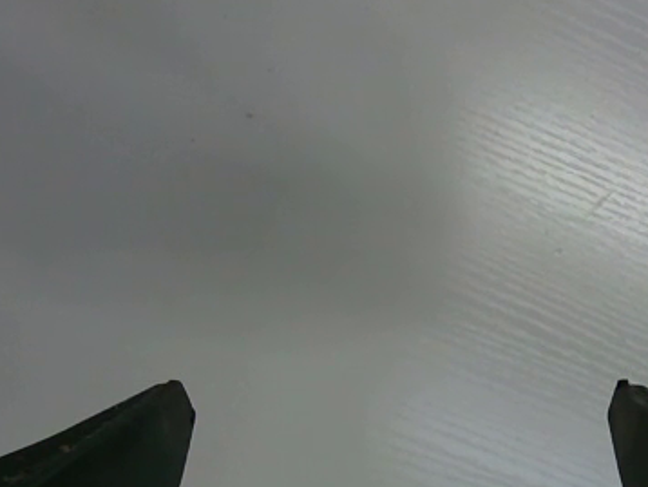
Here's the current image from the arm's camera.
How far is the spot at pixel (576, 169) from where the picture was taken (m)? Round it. Around 0.24 m.
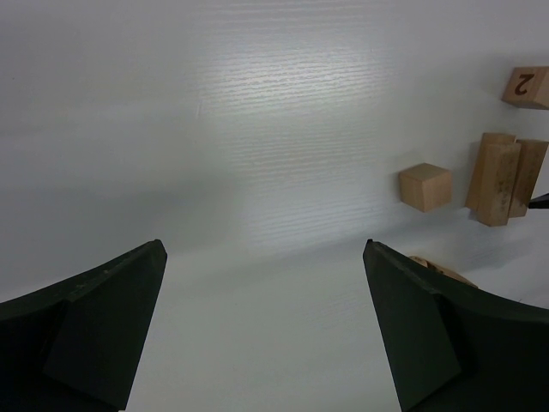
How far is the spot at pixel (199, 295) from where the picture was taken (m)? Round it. Around 0.27 m.
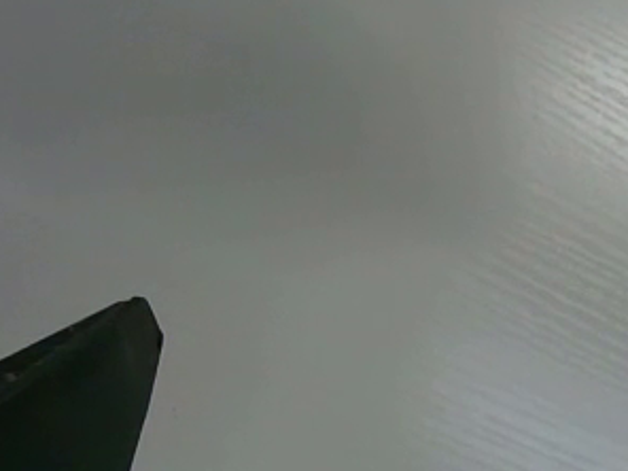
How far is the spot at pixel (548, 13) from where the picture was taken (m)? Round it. Around 0.25 m.
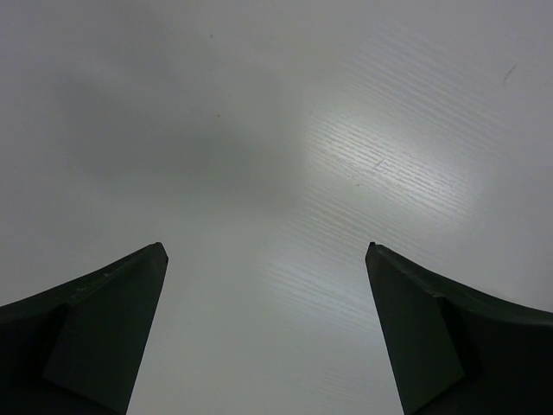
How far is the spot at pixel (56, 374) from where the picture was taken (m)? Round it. Around 0.08 m.
